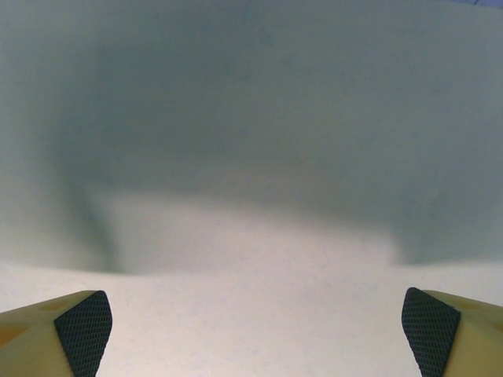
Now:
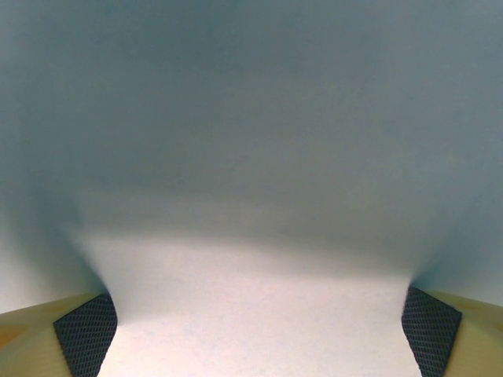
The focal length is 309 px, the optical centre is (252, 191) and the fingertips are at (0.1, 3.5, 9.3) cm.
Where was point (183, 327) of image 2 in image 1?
[189, 307]
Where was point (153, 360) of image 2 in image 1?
[160, 337]
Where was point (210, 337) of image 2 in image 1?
[212, 317]
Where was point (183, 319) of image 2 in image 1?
[189, 300]
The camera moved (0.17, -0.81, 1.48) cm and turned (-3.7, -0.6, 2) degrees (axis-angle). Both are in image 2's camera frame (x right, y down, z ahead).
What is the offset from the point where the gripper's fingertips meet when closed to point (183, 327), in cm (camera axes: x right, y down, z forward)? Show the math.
In image 1: (189, 307)
Lens distortion: small
Corrected for the turn = (189, 307) rotated by (3.7, 0.6, -2) degrees = (197, 287)
Shift in y = 287 - 327 = -40 px
Pixels from centre = 287 - 191 = 96 px
Depth = (focal length * move down - pixels from centre * move ahead) / shift = (309 * (-0.81) - 96 * 1.48) / (-40) = (-250.29 - 142.08) / (-40) = -392.37 / (-40) = 9.8 cm
Right of the camera = (x - centre x) * depth / focal length = (183 - 252) * 9.8 / 309 = -2.2 cm
Down from the camera = (y - centre y) * depth / focal length = (327 - 191) * 9.8 / 309 = 4.3 cm
Offset = (right, down, depth) - fingertips = (-2.2, 4.3, 9.8) - (0.1, 3.5, 9.3) = (-2.3, 0.8, 0.5) cm
Between the fingers? maybe
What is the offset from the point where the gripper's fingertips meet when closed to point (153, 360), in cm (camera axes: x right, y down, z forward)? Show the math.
In image 1: (160, 337)
Lens distortion: small
Corrected for the turn = (160, 337) rotated by (3.7, 0.6, -2) degrees = (171, 316)
Shift in y = 316 - 360 = -44 px
Pixels from centre = 316 - 191 = 125 px
Depth = (focal length * move down - pixels from centre * move ahead) / shift = (309 * (-0.81) - 125 * 1.48) / (-44) = (-250.29 - 185) / (-44) = -435.29 / (-44) = 9.9 cm
Right of the camera = (x - centre x) * depth / focal length = (153 - 252) * 9.9 / 309 = -3.2 cm
Down from the camera = (y - centre y) * depth / focal length = (360 - 191) * 9.9 / 309 = 5.4 cm
Offset = (right, down, depth) - fingertips = (-3.2, 5.4, 9.9) - (0.1, 3.5, 9.3) = (-3.3, 1.9, 0.6) cm
Between the fingers? no
